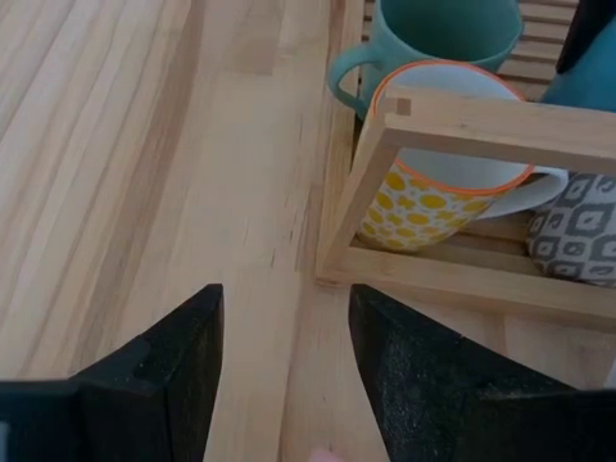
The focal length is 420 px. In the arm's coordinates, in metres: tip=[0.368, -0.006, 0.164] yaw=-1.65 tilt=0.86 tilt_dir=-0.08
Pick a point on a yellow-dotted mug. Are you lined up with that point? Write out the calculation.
Yellow-dotted mug: at (445, 190)
Going straight down, the gripper lands at: (273, 400)
Error right in the image ≈ 0.079 m
Error up in the image ≈ 0.077 m
Image right, in the arm's axes = (cos(yaw), sin(yaw)) = (cos(-1.65), sin(-1.65)) = (-0.079, -0.997)
Image up, in the arm's axes = (-sin(yaw), cos(yaw)) = (0.997, -0.079)
Move = error right × image right + error up × image up = 0.079 × (-0.079, -0.997) + 0.077 × (0.997, -0.079) = (0.071, -0.085) m
Goal = tip + move = (0.368, -0.006) + (0.071, -0.085) = (0.439, -0.091) m
Distance to move = √(0.071² + (-0.085)²) = 0.111 m
Lined up (within 0.02 m)? 0.111 ≥ 0.02, so no
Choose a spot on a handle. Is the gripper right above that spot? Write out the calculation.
Handle: at (539, 191)
Going straight down, the gripper lands at: (273, 400)
Error right in the image ≈ 0.147 m
Error up in the image ≈ 0.095 m
Image right, in the arm's axes = (cos(yaw), sin(yaw)) = (cos(-1.65), sin(-1.65)) = (-0.079, -0.997)
Image up, in the arm's axes = (-sin(yaw), cos(yaw)) = (0.997, -0.079)
Move = error right × image right + error up × image up = 0.147 × (-0.079, -0.997) + 0.095 × (0.997, -0.079) = (0.083, -0.154) m
Goal = tip + move = (0.368, -0.006) + (0.083, -0.154) = (0.451, -0.160) m
Distance to move = √(0.083² + (-0.154)²) = 0.175 m
Lined up (within 0.02 m)? 0.175 ≥ 0.02, so no
